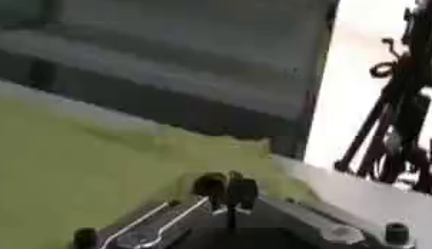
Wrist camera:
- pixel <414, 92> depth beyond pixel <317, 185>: 55.4cm
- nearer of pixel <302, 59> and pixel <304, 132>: pixel <304, 132>
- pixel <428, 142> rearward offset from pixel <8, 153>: 75.3cm
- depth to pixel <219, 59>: 146.1cm
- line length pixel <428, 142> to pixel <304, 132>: 41.5cm
